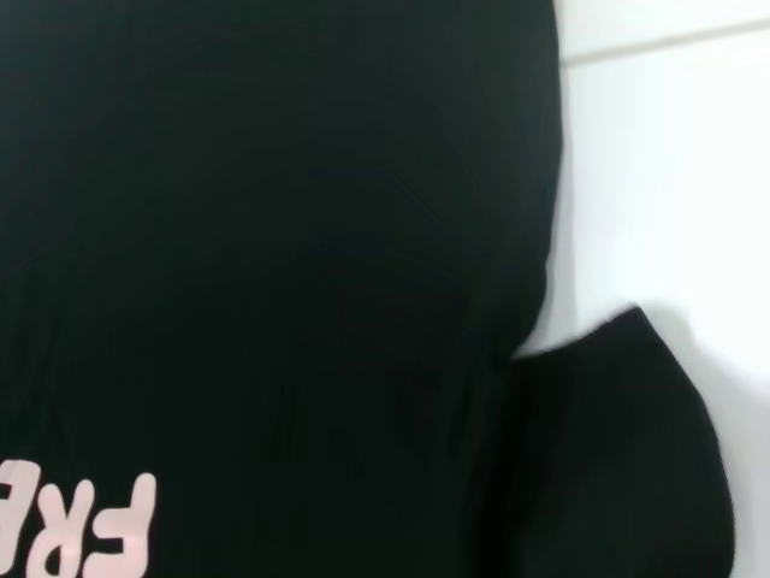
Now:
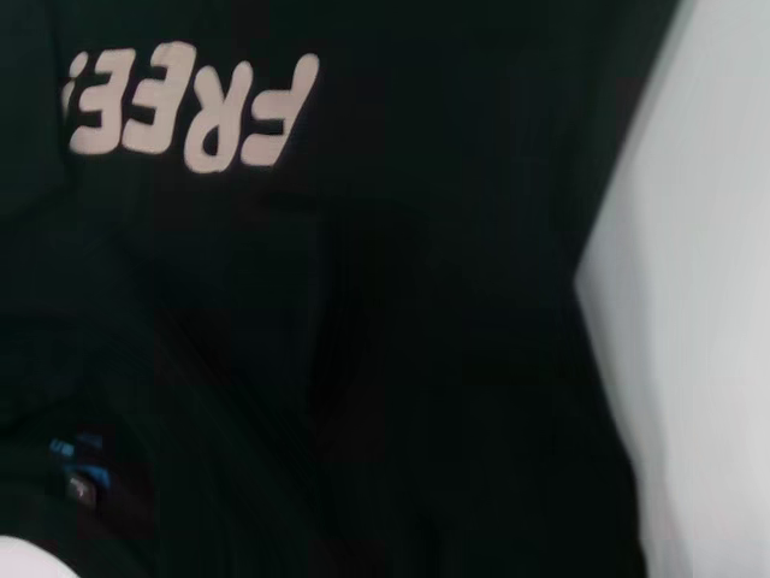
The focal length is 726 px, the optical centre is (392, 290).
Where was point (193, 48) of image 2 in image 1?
[37, 466]
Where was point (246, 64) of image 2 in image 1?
[87, 482]
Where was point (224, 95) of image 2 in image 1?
[66, 513]
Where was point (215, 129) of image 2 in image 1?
[58, 548]
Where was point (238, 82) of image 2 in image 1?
[80, 500]
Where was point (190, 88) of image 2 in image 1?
[34, 506]
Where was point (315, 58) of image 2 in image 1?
[152, 477]
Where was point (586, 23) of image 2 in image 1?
[379, 445]
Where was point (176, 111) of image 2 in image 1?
[19, 530]
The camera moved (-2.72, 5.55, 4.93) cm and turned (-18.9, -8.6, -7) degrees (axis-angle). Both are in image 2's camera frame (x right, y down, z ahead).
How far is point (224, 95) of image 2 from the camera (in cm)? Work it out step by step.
In image 1: (66, 513)
Lens distortion: small
With the camera's turn undone = (66, 513) rotated by (18.9, 8.6, 7) degrees = (191, 231)
Disparity in y = 231 - 95 = 136 px
Pixels from centre = 231 - 290 = -59 px
Depth = (focal length × move down - pixels from centre × move ahead) / disparity = (726 × 5.55 - (-59) × 4.93) / 136 = (4029.3 - (-290.87)) / 136 = 4320.17 / 136 = 31.8 cm
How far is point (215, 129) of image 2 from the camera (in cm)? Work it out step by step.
In image 1: (58, 548)
Lens distortion: small
With the camera's turn undone = (58, 548) rotated by (18.9, 8.6, 7) degrees = (184, 260)
Disparity in y = 260 - 129 = 131 px
Pixels from centre = 260 - 290 = -30 px
Depth = (focal length × move down - pixels from centre × move ahead) / disparity = (726 × 5.55 - (-30) × 4.93) / 131 = (4029.3 - (-147.9)) / 131 = 4177.2 / 131 = 31.9 cm
